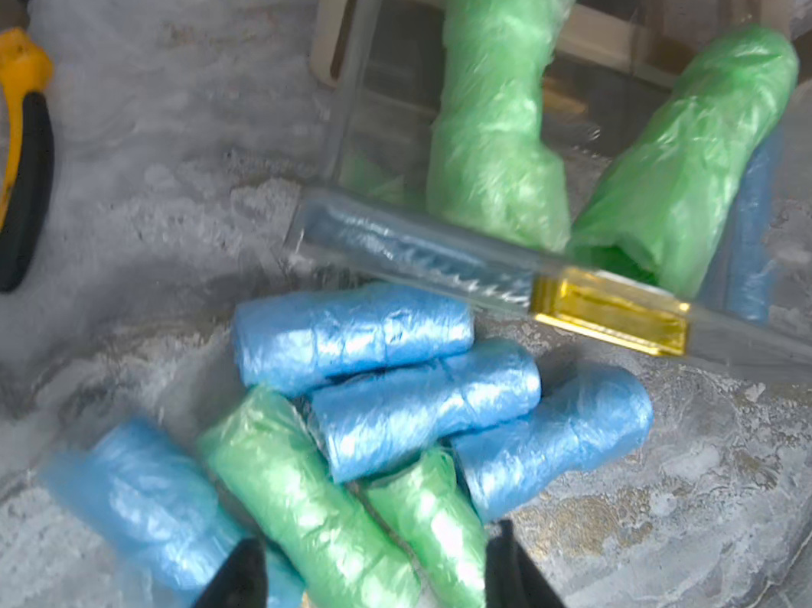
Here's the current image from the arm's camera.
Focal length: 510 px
I want to know how far the blue roll near (x=384, y=415) is from the camera. Spell it out. -> Twenty-one centimetres.
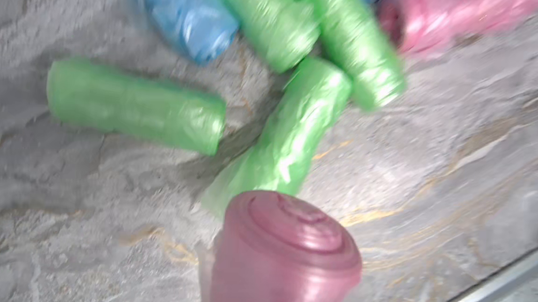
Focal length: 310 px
I want to know how far the pink roll near (x=482, y=1) is from the camera. Spell it out. -> Twenty centimetres.
